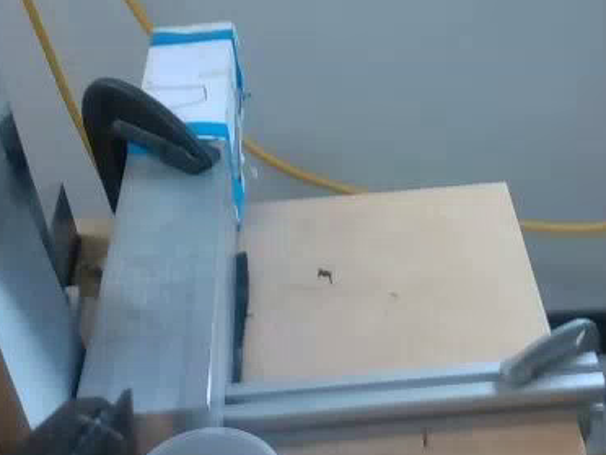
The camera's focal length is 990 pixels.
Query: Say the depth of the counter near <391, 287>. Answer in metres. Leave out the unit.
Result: 0.763
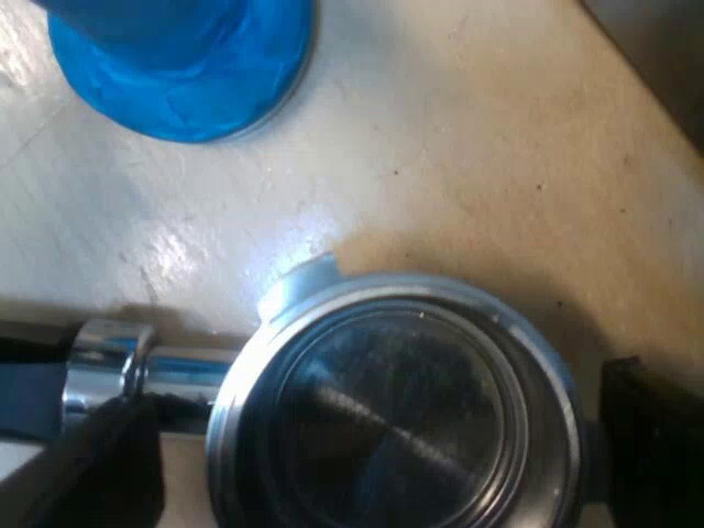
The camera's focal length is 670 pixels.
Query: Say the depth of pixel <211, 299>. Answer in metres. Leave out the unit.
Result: 0.144
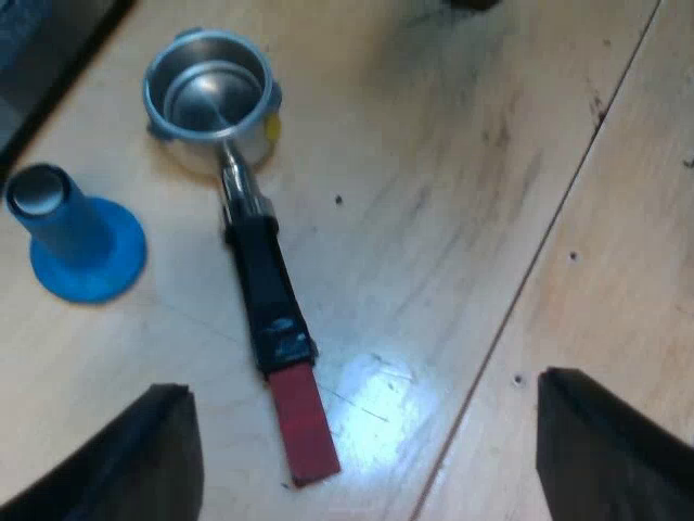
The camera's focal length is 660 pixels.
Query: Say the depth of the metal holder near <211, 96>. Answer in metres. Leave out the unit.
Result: 0.324
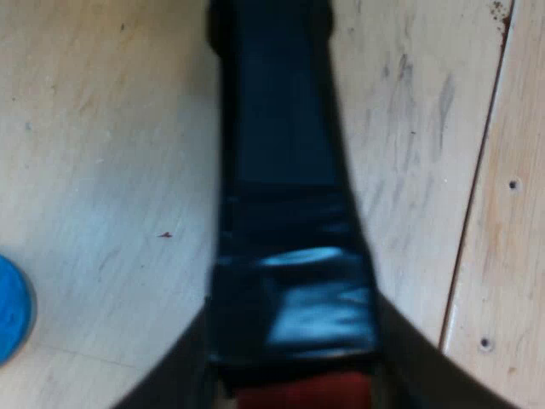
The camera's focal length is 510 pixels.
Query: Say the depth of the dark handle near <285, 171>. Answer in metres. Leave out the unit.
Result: 0.087
